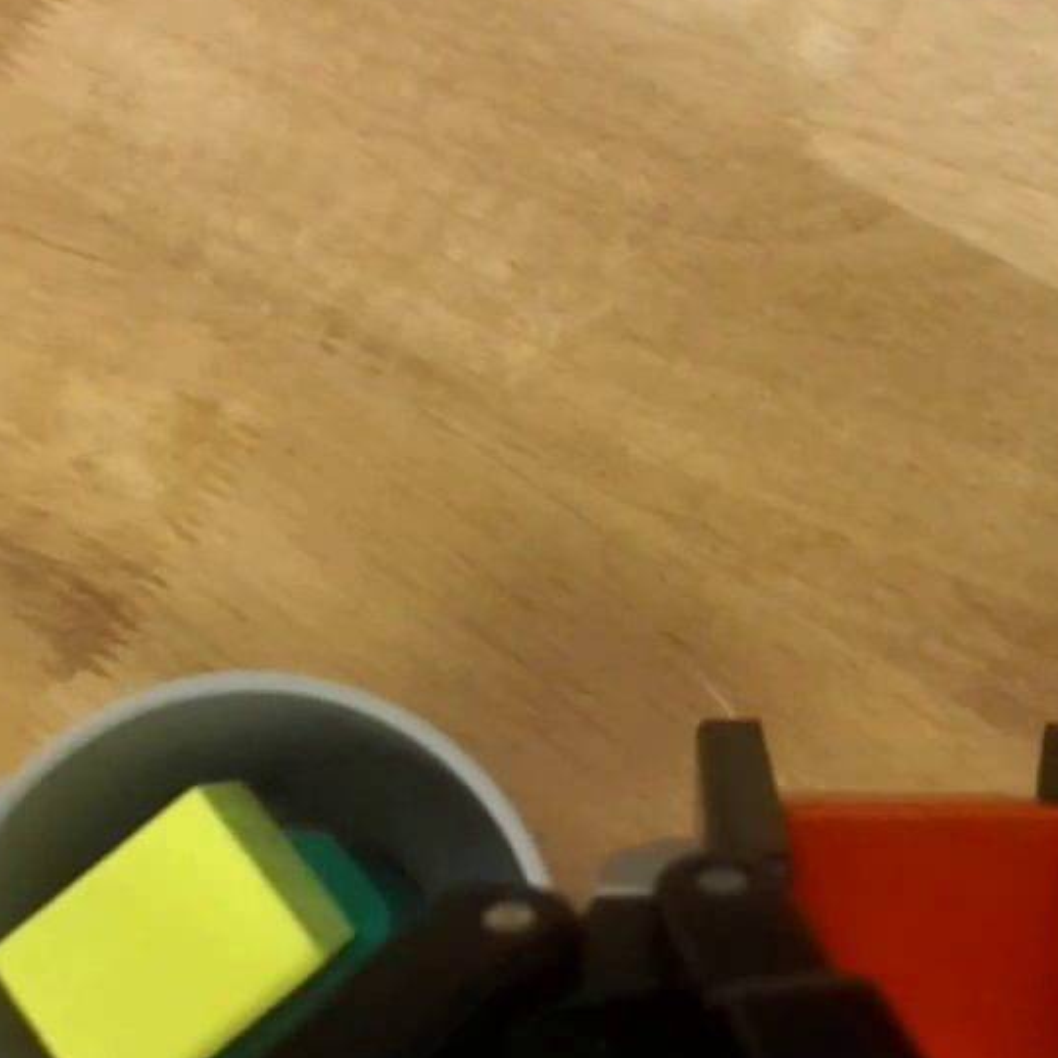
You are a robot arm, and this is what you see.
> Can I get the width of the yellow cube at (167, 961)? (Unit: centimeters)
2.9 centimeters
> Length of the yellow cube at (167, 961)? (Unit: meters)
0.041 meters
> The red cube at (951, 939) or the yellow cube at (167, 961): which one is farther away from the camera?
The yellow cube
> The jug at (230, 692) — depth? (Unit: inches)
7.7 inches
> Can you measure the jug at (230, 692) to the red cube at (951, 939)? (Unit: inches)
4.1 inches
